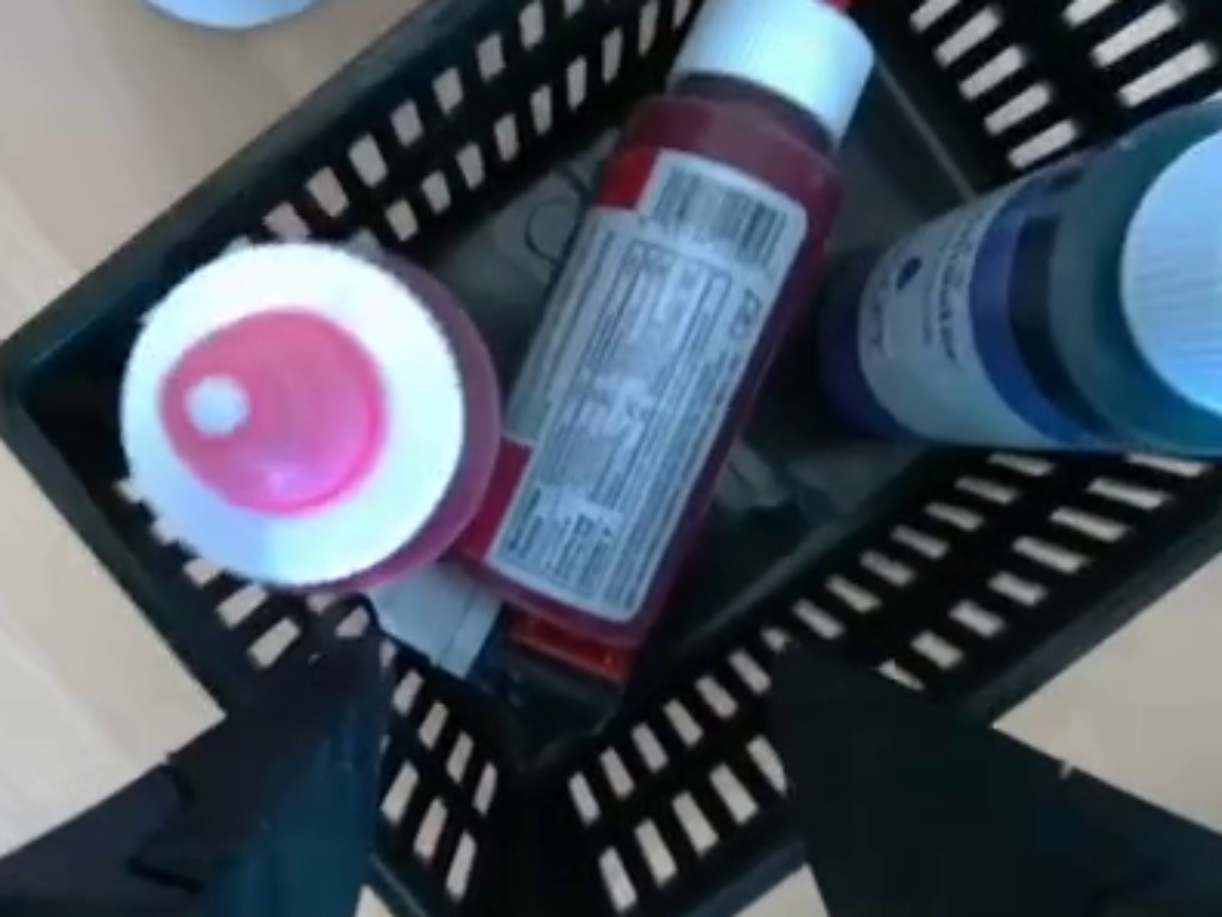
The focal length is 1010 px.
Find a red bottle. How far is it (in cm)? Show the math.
Position in the image: (695, 260)
Opposite edges: (566, 258), (772, 347)
Size in the image = √((772 − 566)² + (347 − 258)²) = 224 px
Actual size ≈ 3.1 cm
Depth = focal length × actual size / size in the image = 1010 × 3.1 / 224 = 14.0 cm
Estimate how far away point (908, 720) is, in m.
0.083
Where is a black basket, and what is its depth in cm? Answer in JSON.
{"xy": [572, 856], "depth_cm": 14.9}
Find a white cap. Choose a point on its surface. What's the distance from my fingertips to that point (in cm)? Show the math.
Where the fingertips would meet: at (592, 683), depth ≈ 10.9 cm
White cap: at (779, 38), depth ≈ 13.0 cm
Ahead = object depth − fingertip depth = 13.0 − 10.9 = 2.1 cm
Right of the fingertips ≈ 2.7 cm
Down from the fingertips ≈ -8.0 cm
Total distance = √(ahead² + right² + down²) = √(2.1² + 2.7² + (-8.0)²) = 8.7 cm
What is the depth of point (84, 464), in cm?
12.4
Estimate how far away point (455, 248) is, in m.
0.173
